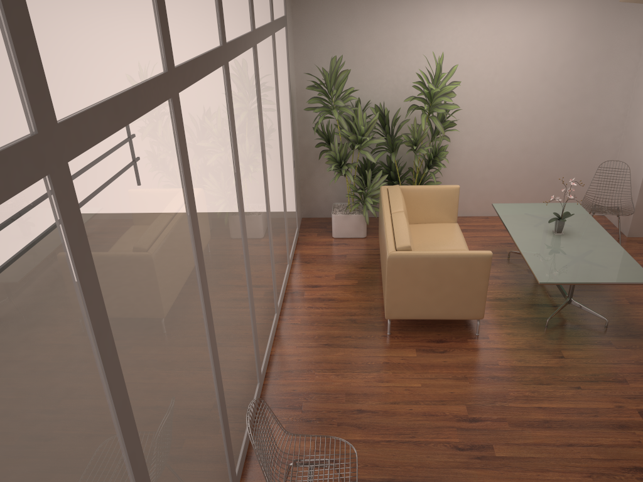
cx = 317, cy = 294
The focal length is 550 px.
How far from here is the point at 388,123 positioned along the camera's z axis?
6.36 m

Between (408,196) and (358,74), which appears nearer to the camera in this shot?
(408,196)

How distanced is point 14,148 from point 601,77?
6.90m

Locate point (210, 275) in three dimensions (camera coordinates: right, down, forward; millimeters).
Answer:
(-551, -97, 2841)

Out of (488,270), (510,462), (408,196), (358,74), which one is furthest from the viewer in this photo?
(358,74)

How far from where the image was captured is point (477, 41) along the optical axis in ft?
20.7

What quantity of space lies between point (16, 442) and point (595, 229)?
5520mm

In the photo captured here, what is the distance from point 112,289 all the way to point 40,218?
0.42 metres

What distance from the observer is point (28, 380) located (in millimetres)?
1281

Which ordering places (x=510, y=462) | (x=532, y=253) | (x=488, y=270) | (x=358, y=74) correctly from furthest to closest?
(x=358, y=74)
(x=532, y=253)
(x=488, y=270)
(x=510, y=462)

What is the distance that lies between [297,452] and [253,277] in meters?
1.28

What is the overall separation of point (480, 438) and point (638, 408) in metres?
1.24

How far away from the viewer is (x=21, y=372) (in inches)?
49.3

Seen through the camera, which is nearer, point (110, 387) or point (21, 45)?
point (21, 45)

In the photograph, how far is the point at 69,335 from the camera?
1.46 m

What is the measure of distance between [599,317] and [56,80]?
4.84 meters

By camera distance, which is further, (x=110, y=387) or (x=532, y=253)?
(x=532, y=253)

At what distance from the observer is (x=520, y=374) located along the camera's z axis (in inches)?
174

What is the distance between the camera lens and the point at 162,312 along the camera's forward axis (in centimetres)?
215

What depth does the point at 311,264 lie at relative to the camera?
20.5 ft

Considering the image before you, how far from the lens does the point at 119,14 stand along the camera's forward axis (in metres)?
1.76

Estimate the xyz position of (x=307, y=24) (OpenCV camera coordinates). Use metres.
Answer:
(-0.11, -3.10, 6.35)

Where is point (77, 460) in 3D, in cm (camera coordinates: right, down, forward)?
(-65, 45, 150)
